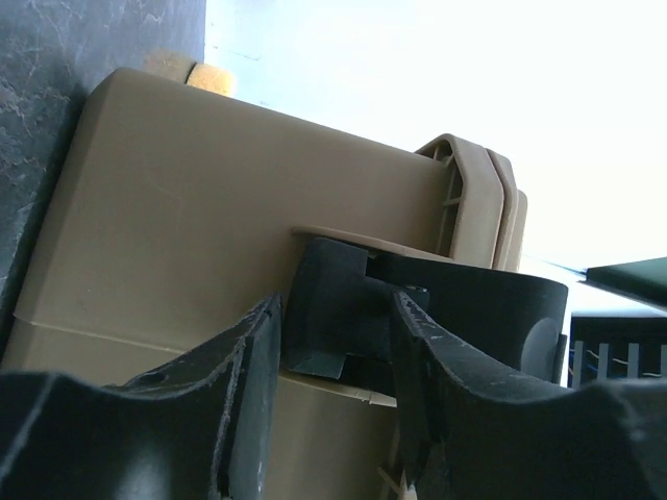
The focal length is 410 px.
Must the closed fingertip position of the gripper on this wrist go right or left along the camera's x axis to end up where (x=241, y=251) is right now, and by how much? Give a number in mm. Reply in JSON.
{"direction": "left", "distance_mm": 37}

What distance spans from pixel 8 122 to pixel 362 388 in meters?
0.139

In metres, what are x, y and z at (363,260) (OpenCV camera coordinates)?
(0.008, 0.004, 0.148)

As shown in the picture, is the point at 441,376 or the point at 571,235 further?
the point at 571,235

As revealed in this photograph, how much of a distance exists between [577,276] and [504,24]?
0.851 meters

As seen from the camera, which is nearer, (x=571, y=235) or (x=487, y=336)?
(x=487, y=336)

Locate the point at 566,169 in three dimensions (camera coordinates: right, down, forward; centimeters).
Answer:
(33.8, -12.2, 60.5)

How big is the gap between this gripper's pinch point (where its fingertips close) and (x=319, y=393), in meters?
0.047

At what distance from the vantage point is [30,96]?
0.418 ft

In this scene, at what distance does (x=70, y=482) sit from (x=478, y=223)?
0.160m

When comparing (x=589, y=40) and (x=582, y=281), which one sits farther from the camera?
(x=582, y=281)

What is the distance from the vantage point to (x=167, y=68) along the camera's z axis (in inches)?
11.47

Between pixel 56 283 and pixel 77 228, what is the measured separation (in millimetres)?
22

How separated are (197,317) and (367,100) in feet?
1.456

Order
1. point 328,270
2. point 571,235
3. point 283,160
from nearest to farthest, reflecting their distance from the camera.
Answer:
point 328,270
point 283,160
point 571,235

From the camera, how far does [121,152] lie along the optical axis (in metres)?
0.157

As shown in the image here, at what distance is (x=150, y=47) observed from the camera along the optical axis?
23.6 cm

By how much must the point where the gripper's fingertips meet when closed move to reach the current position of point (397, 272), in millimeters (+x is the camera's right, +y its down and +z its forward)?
(24, -12, 6)

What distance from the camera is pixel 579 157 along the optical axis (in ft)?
1.874

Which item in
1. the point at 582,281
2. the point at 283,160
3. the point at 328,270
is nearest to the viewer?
the point at 328,270

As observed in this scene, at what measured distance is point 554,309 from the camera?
14.6cm

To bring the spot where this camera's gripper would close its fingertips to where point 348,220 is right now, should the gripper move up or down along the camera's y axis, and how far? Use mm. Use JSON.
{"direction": "up", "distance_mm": 33}

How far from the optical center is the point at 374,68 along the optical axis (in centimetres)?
46.7

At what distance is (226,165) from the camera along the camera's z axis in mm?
165

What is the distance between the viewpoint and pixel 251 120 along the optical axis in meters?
0.170

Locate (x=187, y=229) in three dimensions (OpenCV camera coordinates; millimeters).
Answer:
(-60, -8, 159)

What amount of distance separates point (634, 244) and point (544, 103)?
558 millimetres
